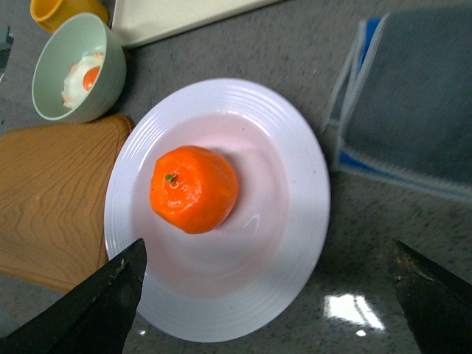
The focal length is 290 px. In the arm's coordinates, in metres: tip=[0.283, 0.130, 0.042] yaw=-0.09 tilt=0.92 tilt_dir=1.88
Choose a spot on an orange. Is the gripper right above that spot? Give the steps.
Orange: at (194, 181)
Spot straight below the gripper: (331, 261)
Error right in the picture ~ -0.084 m
Error up in the picture ~ 0.057 m
Picture right, in the arm's axes = (cos(yaw), sin(yaw)) = (cos(-0.09), sin(-0.09)) = (0.996, -0.090)
Picture up, in the arm's axes = (-sin(yaw), cos(yaw)) = (0.090, 0.996)
Move = error right * picture right + error up * picture up = -0.084 * (0.996, -0.090) + 0.057 * (0.090, 0.996) = (-0.079, 0.064) m
Goal = tip + move = (0.283, 0.130) + (-0.079, 0.064) = (0.204, 0.194) m
Distance to move = sqrt((-0.079)**2 + 0.064**2) = 0.102 m
Lined up (within 0.02 m)? 0.102 >= 0.02, so no
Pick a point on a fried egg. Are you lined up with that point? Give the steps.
Fried egg: at (82, 74)
Spot straight below the gripper: (331, 261)
Error right in the picture ~ -0.284 m
Error up in the picture ~ 0.231 m
Picture right, in the arm's axes = (cos(yaw), sin(yaw)) = (cos(-0.09), sin(-0.09)) = (0.996, -0.090)
Picture up, in the arm's axes = (-sin(yaw), cos(yaw)) = (0.090, 0.996)
Move = error right * picture right + error up * picture up = -0.284 * (0.996, -0.090) + 0.231 * (0.090, 0.996) = (-0.262, 0.256) m
Goal = tip + move = (0.283, 0.130) + (-0.262, 0.256) = (0.021, 0.386) m
Distance to move = sqrt((-0.262)**2 + 0.256**2) = 0.366 m
Lined up (within 0.02 m)? 0.366 >= 0.02, so no
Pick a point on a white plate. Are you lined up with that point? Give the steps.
White plate: at (217, 284)
Spot straight below the gripper: (331, 261)
Error right in the picture ~ -0.087 m
Error up in the picture ~ -0.019 m
Picture right, in the arm's axes = (cos(yaw), sin(yaw)) = (cos(-0.09), sin(-0.09)) = (0.996, -0.090)
Picture up, in the arm's axes = (-sin(yaw), cos(yaw)) = (0.090, 0.996)
Move = error right * picture right + error up * picture up = -0.087 * (0.996, -0.090) + (-0.019) * (0.090, 0.996) = (-0.088, -0.011) m
Goal = tip + move = (0.283, 0.130) + (-0.088, -0.011) = (0.195, 0.119) m
Distance to move = sqrt((-0.088)**2 + (-0.011)**2) = 0.089 m
Lined up (within 0.02 m)? 0.089 >= 0.02, so no
